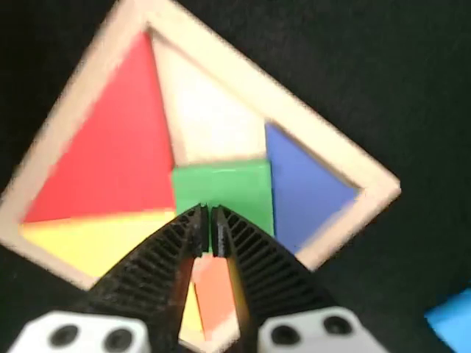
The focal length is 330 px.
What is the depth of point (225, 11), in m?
0.114
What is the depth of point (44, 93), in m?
0.123
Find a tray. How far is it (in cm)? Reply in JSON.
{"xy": [294, 125], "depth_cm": 12.5}
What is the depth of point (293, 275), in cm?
9.5
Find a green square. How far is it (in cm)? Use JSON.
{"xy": [224, 184], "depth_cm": 12.7}
